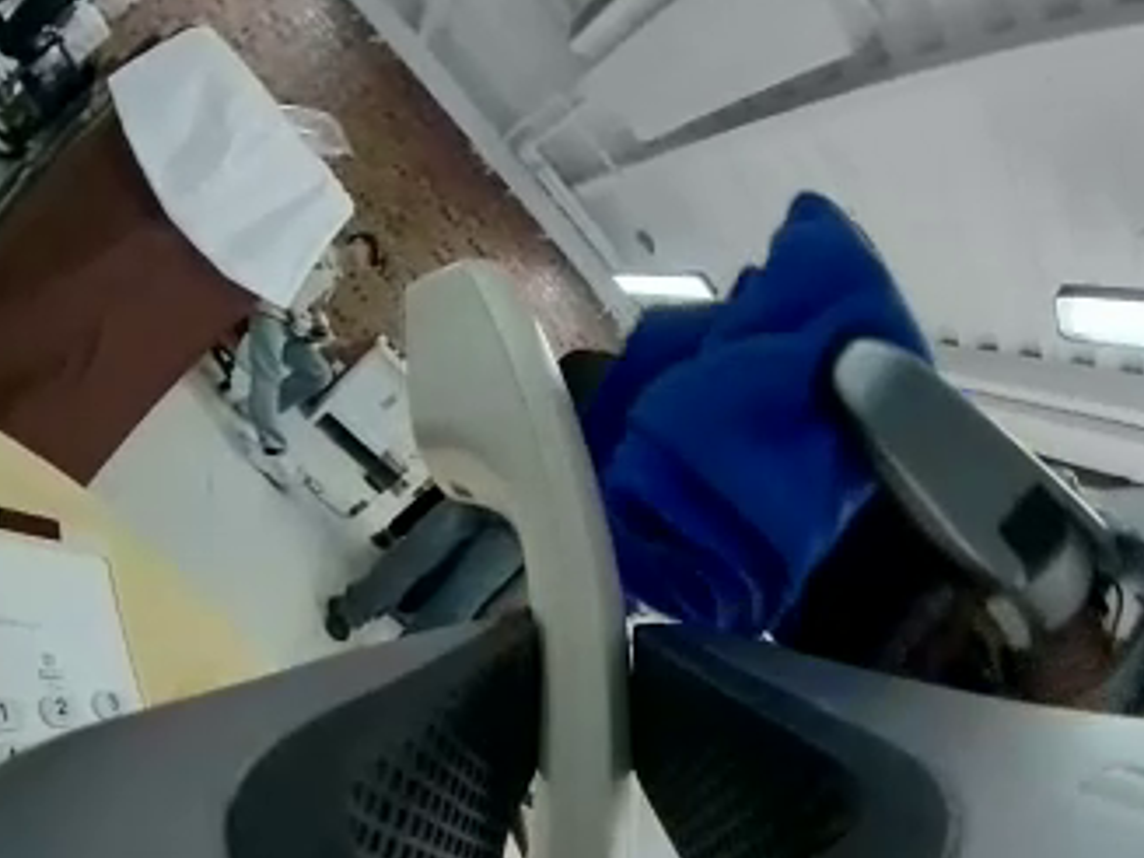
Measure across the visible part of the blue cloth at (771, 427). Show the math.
Actual size ≈ 8.0 cm
Opposite edges: (634, 330), (866, 494)
Apparent size = √((866 − 634)² + (494 − 330)²) = 284 px
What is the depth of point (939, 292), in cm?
233.7
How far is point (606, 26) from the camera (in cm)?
219.6
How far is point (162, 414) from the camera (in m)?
1.822
